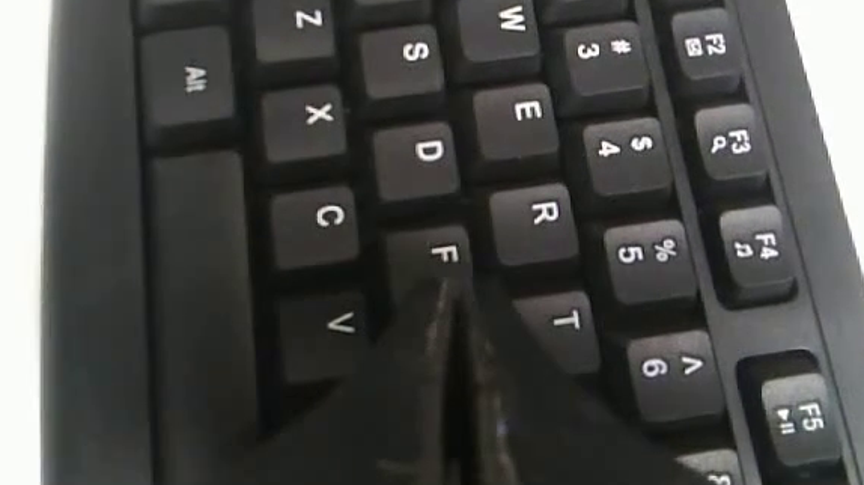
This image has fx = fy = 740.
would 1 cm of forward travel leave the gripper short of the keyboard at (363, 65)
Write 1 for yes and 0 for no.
1
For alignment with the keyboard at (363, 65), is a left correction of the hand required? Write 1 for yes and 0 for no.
1
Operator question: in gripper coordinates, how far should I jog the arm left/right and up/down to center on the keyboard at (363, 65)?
left by 1.7 cm / up by 4.3 cm
